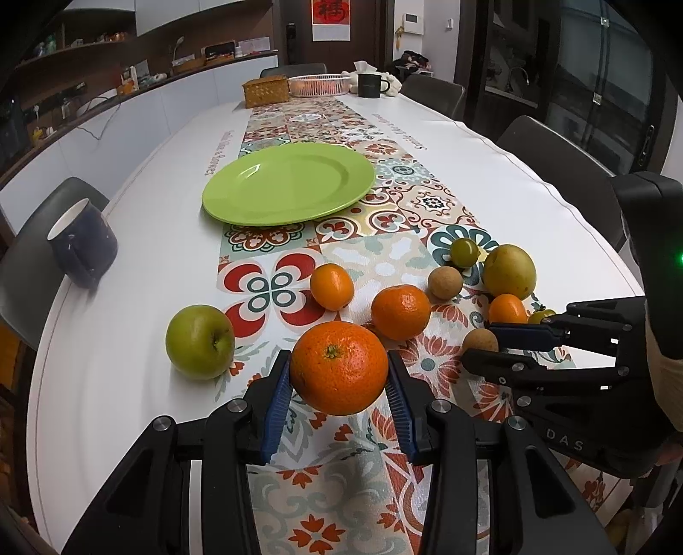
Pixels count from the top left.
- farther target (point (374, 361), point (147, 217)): Point (147, 217)
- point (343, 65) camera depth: 1.718 m
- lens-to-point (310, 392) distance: 0.095 m
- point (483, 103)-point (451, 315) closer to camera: Point (451, 315)
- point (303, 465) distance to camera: 0.130 m
